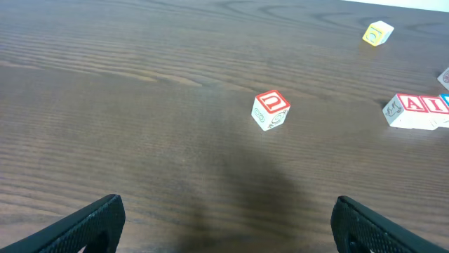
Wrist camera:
How far away does the cube at pixel (405, 112) sit from the point where this was shot?
About 10.5 in.
gripper aperture needed for the block at pixel (271, 105)?
About 1.6 in.
